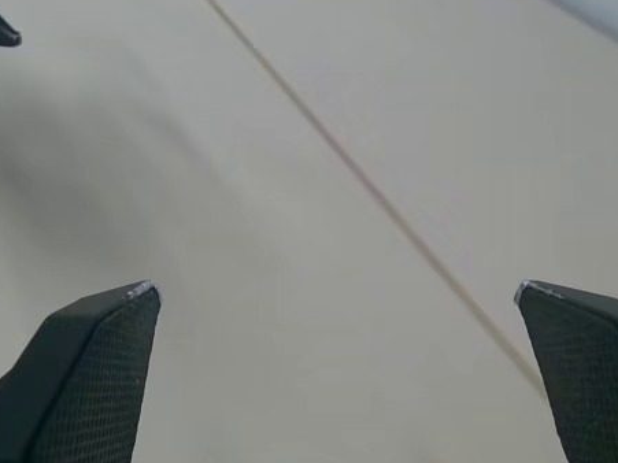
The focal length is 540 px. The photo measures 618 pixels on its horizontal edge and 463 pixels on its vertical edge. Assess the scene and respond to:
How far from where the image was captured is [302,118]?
37.5 centimetres

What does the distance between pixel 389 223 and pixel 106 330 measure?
252 mm

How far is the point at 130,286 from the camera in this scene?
96 millimetres

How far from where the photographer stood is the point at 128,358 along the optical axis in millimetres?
84

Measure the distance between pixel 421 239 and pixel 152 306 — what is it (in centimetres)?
23.3

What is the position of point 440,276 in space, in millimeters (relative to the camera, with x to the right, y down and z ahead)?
(71, 24, 292)

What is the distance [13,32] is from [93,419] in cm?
18.7

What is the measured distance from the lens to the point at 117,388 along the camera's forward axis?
7.8cm

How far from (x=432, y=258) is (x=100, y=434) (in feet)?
0.821

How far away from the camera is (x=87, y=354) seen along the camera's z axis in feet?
0.224

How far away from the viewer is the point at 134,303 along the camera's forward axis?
0.089 metres

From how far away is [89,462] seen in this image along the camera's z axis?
0.067 metres

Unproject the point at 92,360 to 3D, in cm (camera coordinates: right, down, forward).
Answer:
(-2.9, 1.7, 7.0)

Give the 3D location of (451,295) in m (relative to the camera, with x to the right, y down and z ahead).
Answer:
(0.075, 0.034, 0.283)

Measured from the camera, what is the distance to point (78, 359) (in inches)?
2.61

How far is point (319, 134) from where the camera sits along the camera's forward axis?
1.198 feet
